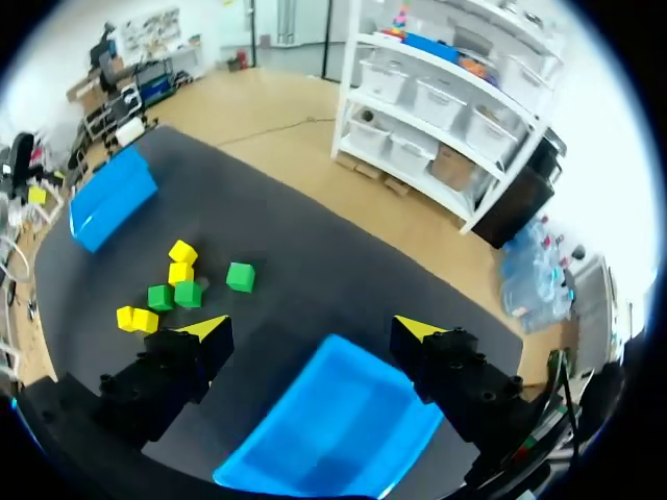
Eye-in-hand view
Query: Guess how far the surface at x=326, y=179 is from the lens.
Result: 1414 mm.
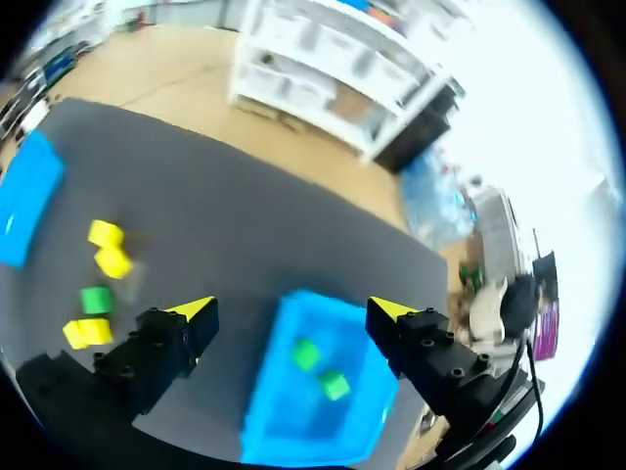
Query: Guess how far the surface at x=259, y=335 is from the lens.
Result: 227 mm.
